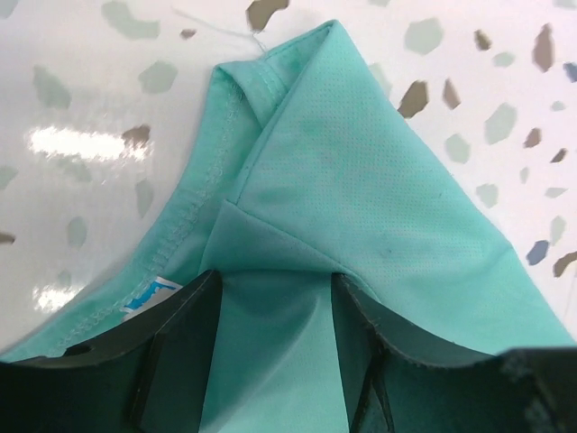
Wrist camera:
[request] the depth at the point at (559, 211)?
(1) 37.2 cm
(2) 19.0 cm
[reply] (2)
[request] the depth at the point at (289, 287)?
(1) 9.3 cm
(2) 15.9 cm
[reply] (2)
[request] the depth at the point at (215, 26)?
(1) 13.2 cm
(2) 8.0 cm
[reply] (1)
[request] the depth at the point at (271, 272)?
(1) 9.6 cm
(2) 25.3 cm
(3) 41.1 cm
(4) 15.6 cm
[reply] (4)
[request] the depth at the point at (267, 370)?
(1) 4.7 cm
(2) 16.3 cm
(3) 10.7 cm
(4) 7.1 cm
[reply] (2)
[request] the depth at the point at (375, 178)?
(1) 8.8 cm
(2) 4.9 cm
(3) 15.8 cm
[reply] (3)
